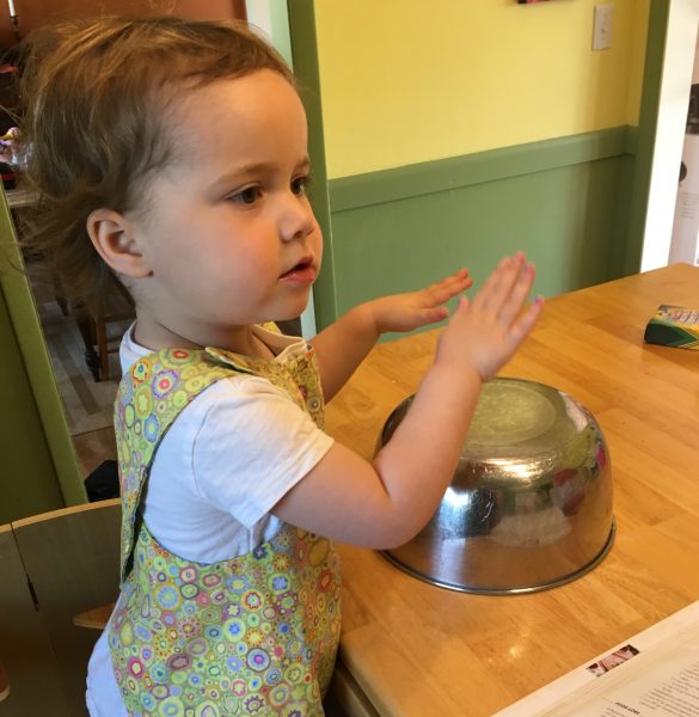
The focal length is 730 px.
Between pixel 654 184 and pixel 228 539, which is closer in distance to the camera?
pixel 228 539

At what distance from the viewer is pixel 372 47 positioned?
1891mm

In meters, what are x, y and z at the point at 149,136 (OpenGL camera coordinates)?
(-0.16, 0.17, -0.57)

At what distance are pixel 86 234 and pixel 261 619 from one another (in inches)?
14.8

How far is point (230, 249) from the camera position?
58cm

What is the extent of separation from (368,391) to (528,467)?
1.26ft

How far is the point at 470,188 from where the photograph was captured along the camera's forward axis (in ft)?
7.21

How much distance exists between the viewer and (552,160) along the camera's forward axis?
2297mm

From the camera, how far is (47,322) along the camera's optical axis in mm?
2014

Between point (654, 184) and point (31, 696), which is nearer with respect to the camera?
point (31, 696)

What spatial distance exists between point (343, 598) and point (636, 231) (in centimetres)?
216

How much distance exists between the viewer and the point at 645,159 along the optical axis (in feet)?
7.85

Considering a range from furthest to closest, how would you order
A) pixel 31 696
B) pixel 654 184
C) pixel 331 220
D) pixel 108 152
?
pixel 654 184, pixel 331 220, pixel 31 696, pixel 108 152

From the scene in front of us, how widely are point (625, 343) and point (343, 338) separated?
19.6 inches

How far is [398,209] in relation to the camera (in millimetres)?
2105

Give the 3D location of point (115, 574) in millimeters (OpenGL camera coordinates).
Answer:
(-297, -273, -931)

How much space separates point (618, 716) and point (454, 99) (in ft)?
5.91

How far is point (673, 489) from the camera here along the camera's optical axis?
813 mm

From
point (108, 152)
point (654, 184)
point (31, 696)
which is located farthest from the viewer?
point (654, 184)

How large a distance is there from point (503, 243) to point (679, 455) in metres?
1.56

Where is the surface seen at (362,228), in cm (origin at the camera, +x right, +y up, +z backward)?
(4, 37, -207)

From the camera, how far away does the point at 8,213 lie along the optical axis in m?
1.36

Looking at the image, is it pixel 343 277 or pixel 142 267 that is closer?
pixel 142 267
